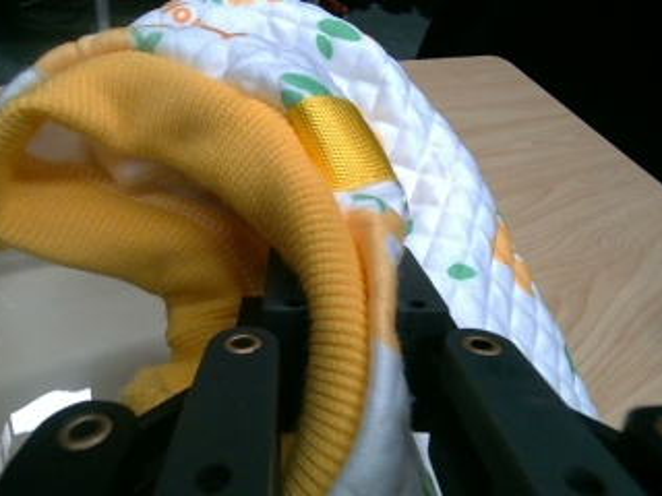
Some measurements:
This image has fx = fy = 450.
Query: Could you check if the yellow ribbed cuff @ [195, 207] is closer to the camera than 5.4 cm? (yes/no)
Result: No
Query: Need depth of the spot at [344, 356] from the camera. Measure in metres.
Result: Around 0.078 m
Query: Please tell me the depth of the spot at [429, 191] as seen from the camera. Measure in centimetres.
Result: Around 14.9 cm
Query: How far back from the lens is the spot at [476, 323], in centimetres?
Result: Around 11.9 cm
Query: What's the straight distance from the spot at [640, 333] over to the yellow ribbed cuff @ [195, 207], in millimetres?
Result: Around 384 mm
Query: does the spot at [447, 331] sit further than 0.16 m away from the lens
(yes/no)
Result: No
